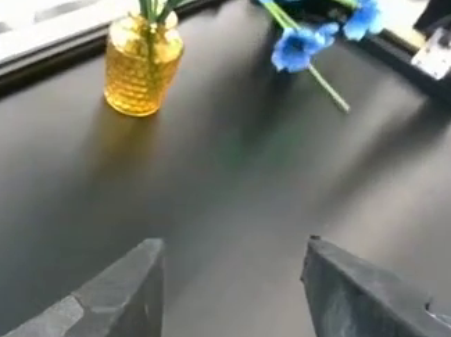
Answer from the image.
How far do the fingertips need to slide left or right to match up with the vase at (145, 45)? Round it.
Left: 0.06 m
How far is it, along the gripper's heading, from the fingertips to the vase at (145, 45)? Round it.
Around 0.33 m
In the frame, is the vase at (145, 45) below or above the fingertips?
Above
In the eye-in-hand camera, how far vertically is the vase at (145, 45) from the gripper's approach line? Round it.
Up: 0.03 m
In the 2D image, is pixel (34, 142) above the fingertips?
Yes
